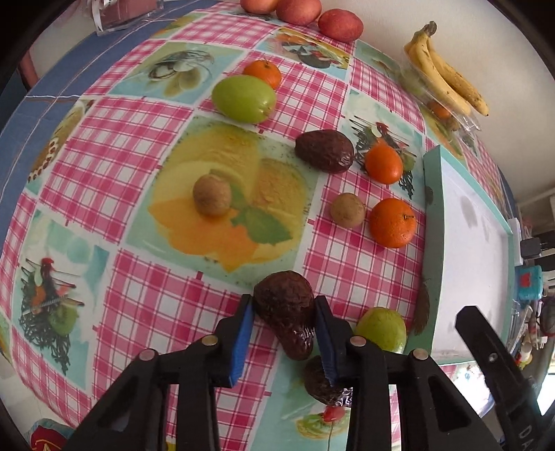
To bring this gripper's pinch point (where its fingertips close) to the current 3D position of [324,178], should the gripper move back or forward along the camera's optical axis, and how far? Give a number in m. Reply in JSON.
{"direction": "forward", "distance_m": 0.029}

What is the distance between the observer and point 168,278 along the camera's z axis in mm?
118

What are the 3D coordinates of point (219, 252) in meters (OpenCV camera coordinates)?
(-0.039, 0.005, 0.129)

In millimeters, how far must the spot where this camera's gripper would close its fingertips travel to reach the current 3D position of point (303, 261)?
30

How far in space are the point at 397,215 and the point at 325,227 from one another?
54 millimetres

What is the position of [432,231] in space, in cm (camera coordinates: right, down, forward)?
(14.2, -1.2, 16.4)

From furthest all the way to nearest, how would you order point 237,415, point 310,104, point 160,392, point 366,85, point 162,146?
point 366,85 → point 310,104 → point 162,146 → point 237,415 → point 160,392

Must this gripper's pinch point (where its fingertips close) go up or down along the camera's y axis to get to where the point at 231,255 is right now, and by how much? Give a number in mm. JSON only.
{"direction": "up", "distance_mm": 28}

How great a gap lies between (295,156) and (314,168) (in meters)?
0.017

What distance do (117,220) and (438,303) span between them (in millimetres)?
247

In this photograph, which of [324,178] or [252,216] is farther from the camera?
[324,178]

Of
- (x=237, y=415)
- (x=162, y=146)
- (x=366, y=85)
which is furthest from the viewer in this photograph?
(x=366, y=85)

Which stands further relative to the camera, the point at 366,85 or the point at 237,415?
the point at 366,85

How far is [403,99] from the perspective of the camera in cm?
21.9

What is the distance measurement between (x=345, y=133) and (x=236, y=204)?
0.126 metres

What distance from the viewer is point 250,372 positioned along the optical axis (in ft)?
0.388

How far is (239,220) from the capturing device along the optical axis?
137 millimetres

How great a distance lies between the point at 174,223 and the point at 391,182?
0.558 ft

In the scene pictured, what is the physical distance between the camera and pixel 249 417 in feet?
0.359

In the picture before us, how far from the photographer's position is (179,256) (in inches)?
4.82

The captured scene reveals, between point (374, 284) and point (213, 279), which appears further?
point (374, 284)

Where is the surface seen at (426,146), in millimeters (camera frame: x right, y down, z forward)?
(188, -126, 208)

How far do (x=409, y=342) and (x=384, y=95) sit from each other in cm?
28.8

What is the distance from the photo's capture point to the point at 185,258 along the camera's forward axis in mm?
123

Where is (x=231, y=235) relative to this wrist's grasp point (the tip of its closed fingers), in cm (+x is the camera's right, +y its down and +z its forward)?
(-3.2, -4.0, 0.3)

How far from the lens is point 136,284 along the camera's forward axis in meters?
0.112

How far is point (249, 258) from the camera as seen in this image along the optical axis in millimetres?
134
